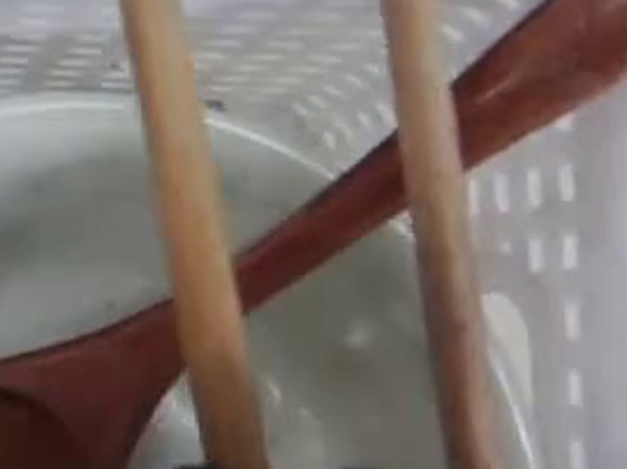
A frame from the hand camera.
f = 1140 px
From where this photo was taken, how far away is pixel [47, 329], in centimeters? 19.6 centimeters
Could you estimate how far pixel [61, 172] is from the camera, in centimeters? 16.9 centimeters
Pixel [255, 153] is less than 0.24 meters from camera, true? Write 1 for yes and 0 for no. 1
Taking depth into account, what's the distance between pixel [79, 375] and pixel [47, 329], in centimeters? 3.1 centimeters
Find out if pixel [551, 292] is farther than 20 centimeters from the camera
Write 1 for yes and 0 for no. 0
